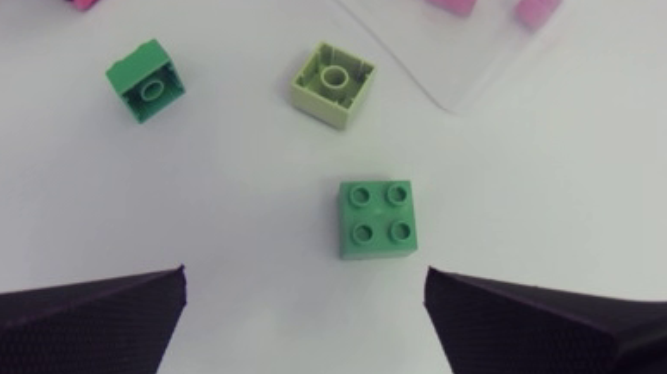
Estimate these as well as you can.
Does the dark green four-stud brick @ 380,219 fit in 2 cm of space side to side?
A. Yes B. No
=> B
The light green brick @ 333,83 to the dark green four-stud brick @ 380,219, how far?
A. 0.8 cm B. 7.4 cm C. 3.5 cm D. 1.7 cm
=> B
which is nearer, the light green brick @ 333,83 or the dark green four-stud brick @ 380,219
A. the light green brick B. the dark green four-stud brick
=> B
